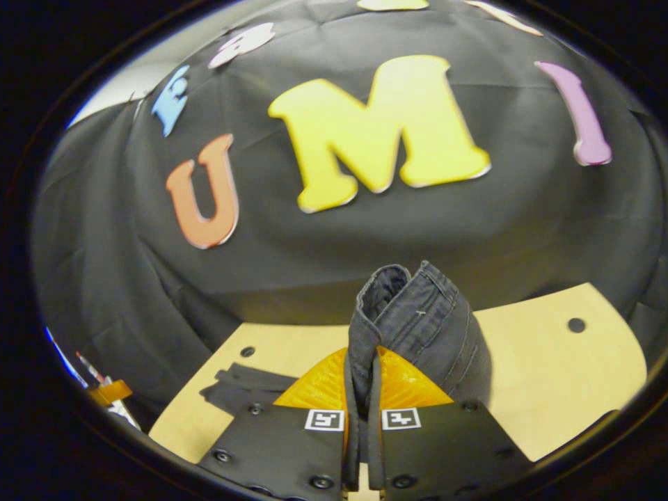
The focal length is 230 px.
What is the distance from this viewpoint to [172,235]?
569 millimetres

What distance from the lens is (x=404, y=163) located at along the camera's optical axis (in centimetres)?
31.9

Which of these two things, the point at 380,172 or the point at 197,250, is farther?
the point at 197,250

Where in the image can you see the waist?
[411, 312]

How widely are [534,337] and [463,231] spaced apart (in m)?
0.304

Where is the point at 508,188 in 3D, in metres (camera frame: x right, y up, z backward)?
(0.288, 0.122, -0.276)

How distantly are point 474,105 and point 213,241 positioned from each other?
652mm

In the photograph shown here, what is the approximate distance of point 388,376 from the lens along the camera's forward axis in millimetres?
94

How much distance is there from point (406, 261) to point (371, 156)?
22.2 cm

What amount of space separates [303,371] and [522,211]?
0.585 m

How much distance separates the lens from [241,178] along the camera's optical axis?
42.4 centimetres

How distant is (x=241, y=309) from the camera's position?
629mm

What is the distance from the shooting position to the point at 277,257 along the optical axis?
0.477 meters

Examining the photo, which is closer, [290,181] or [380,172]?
[380,172]

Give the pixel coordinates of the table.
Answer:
(539, 376)

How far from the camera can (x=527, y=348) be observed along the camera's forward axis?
0.870 ft

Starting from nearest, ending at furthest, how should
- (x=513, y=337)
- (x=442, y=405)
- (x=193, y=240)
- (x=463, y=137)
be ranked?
(x=442, y=405), (x=463, y=137), (x=513, y=337), (x=193, y=240)

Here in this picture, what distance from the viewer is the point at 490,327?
370mm

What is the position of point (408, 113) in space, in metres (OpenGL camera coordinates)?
(0.111, 0.254, -0.280)
